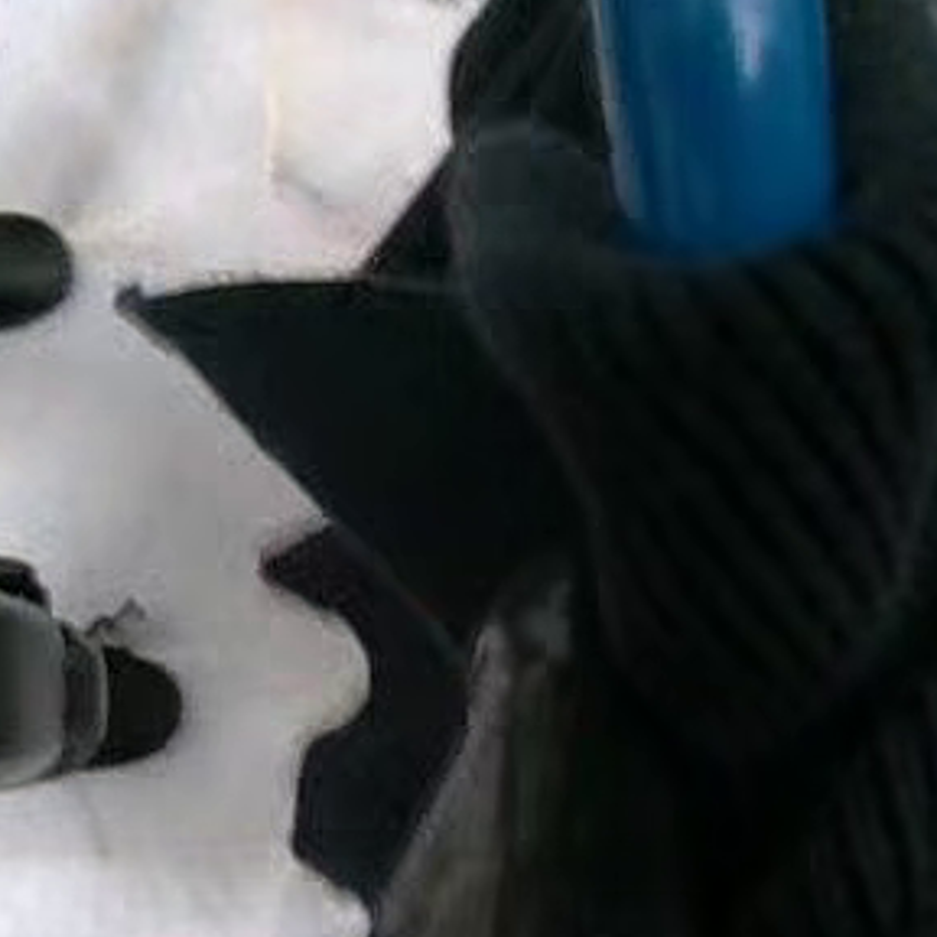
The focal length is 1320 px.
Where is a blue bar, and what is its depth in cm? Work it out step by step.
Position in the image: (704, 60)
Edge pixels: (601, 81), (828, 62)
Apparent size = √((828 - 601)² + (81 - 62)²) = 228 px
Actual size ≈ 1.1 cm
Distance = focal length × actual size / apparent size = 1320 × 1.1 / 228 = 6.4 cm
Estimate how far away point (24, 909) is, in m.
0.758
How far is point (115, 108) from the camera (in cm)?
78.5
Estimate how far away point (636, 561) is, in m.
0.061
